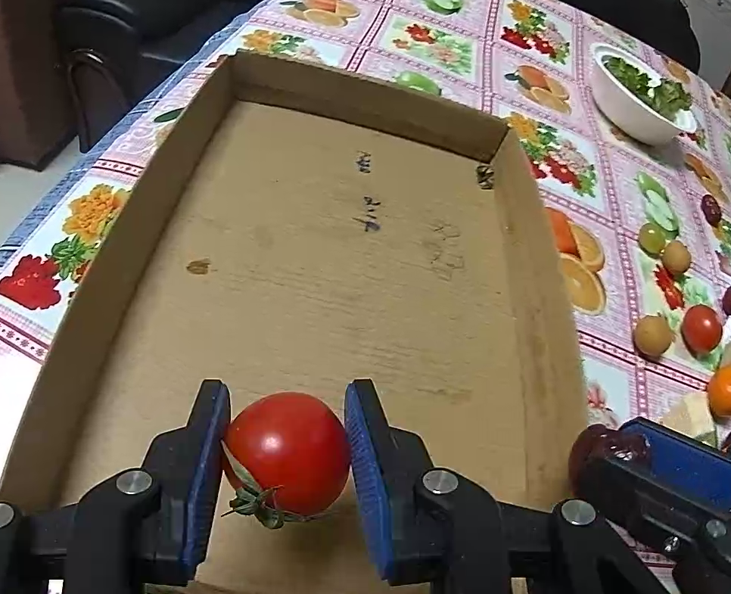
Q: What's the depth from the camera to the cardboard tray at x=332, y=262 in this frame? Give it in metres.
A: I'd estimate 0.234 m.
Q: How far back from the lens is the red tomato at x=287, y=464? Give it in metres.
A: 0.098 m.
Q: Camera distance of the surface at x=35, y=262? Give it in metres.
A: Approximately 0.191 m.
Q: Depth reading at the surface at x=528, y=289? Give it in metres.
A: Roughly 0.248 m.
